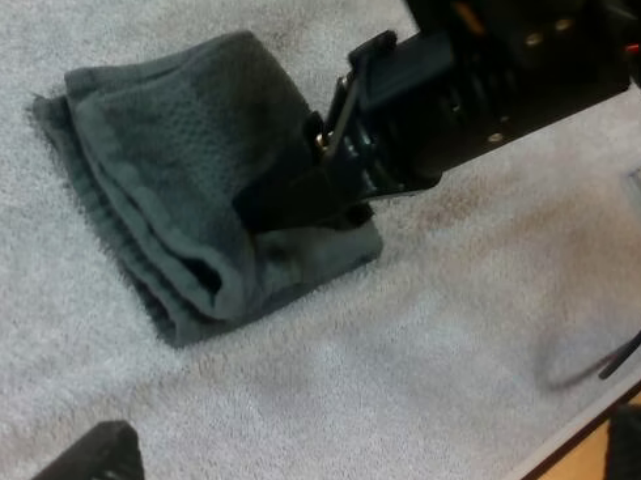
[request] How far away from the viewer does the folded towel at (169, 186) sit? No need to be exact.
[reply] roughly 42 centimetres
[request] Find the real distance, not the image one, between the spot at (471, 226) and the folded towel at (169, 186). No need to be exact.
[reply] roughly 20 centimetres
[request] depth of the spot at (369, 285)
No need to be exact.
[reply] roughly 46 centimetres
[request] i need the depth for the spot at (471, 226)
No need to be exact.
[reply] roughly 52 centimetres
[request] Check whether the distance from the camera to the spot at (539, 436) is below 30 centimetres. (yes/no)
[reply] no
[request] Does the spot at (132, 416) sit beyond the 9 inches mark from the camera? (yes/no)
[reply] yes
